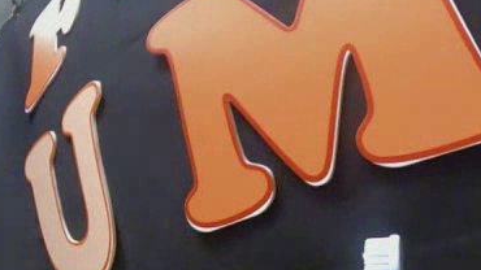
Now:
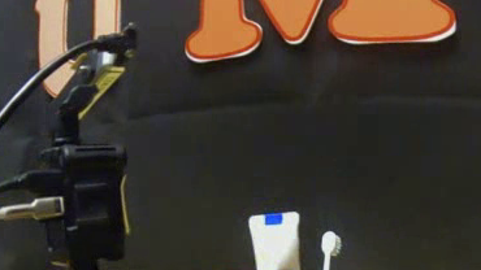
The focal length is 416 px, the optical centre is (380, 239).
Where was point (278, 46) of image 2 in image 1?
[300, 192]
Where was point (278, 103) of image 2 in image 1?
[326, 265]
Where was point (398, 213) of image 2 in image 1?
out of view
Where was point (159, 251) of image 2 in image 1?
out of view
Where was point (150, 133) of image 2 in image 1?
out of view
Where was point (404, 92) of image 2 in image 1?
out of view
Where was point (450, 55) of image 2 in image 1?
out of view
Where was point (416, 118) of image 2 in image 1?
out of view
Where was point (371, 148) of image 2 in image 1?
out of view
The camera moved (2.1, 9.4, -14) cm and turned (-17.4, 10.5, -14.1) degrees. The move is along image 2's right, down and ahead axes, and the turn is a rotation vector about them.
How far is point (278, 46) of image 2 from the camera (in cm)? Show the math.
Same point in image 1: (300, 192)
Lens distortion: too large to triangulate
Depth by eye ≈ 47.7 cm
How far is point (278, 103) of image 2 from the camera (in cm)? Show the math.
Same point in image 1: (326, 265)
Lens distortion: too large to triangulate
Depth by eye ≈ 51.5 cm
